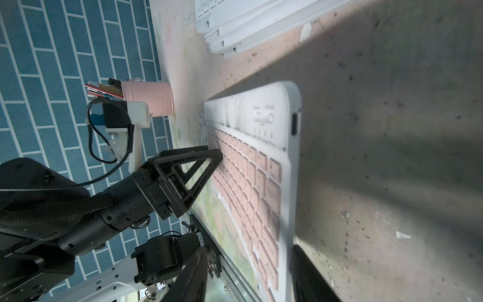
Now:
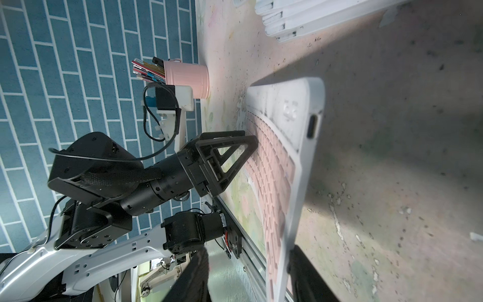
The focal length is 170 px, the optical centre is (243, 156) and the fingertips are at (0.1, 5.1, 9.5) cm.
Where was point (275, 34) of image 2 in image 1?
[218, 50]
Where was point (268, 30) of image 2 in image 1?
[211, 47]
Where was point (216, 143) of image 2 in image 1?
[177, 159]
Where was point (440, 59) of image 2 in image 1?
[349, 70]
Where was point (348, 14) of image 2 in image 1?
[273, 30]
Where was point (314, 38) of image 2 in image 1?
[252, 53]
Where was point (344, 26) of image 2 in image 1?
[273, 41]
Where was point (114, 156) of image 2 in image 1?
[46, 185]
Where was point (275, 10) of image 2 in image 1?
[212, 29]
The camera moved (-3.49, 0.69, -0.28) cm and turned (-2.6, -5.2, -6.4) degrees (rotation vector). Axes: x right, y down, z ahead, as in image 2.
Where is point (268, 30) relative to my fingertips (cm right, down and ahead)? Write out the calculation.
In image 1: (211, 47)
Lens distortion: small
Corrected for the turn = (211, 47) rotated by (2.6, 5.2, 6.4) degrees = (239, 35)
Shift in x = 239 - 268 = -29 px
Pixels from centre = 239 - 243 = -4 px
Depth = (focal length × move right - pixels from centre × move ahead) / shift = (170 × (-3.49) - (-4) × (-0.28)) / (-29) = (-593.3 - 1.12) / (-29) = -594.42 / (-29) = 20.5 cm
Right of the camera ≈ 3.0 cm
Down from the camera ≈ -14.1 cm
Offset = (right, down, depth) - fingertips = (3.0, -14.1, 20.5) - (0.1, 5.1, 9.5) = (2.9, -19.2, 11.0) cm
Is that point where the fingertips would close? no
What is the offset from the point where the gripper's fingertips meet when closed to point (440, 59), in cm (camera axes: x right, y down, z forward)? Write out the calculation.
In image 1: (349, 70)
Lens distortion: small
Corrected for the turn = (349, 70) rotated by (2.6, 5.2, 6.4) degrees = (385, 68)
Shift in x = 385 - 440 = -55 px
Pixels from centre = 385 - 243 = 142 px
Depth = (focal length × move right - pixels from centre × move ahead) / shift = (170 × (-3.49) - 142 × (-0.28)) / (-55) = (-593.3 - (-39.76)) / (-55) = -553.54 / (-55) = 10.1 cm
Right of the camera ≈ 11.8 cm
Down from the camera ≈ -5.4 cm
Offset = (right, down, depth) - fingertips = (11.8, -5.4, 10.1) - (0.1, 5.1, 9.5) = (11.7, -10.5, 0.6) cm
Is that point where the fingertips would close? no
